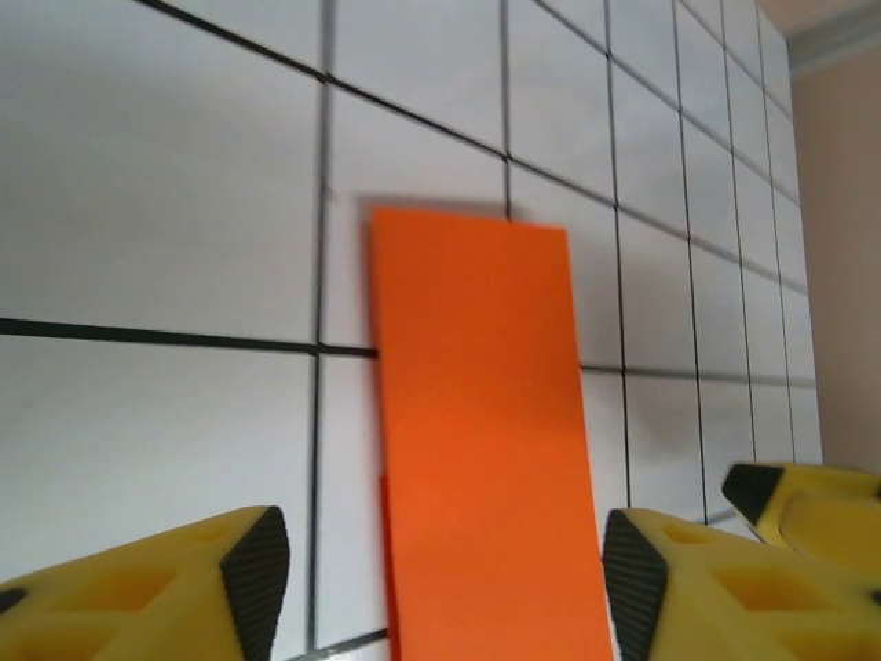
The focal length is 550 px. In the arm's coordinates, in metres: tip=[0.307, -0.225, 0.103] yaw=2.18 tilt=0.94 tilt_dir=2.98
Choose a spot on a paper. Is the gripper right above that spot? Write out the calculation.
Paper: pixel (482, 441)
Going straight down, the gripper lands at: (226, 485)
Error right in the image ≈ 0.104 m
Error up in the image ≈ 0.011 m
Image right, in the arm's axes = (cos(yaw), sin(yaw)) = (cos(2.18), sin(2.18)) = (-0.572, 0.820)
Image up, in the arm's axes = (-sin(yaw), cos(yaw)) = (-0.820, -0.572)
Move = error right * image right + error up * image up = 0.104 * (-0.572, 0.820) + 0.011 * (-0.820, -0.572) = (-0.069, 0.079) m
Goal = tip + move = (0.307, -0.225) + (-0.069, 0.079) = (0.238, -0.146) m
Distance to move = sqrt((-0.069)^2 + 0.079^2) = 0.105 m
Lined up (within 0.02 m)? 0.105 >= 0.02, so no
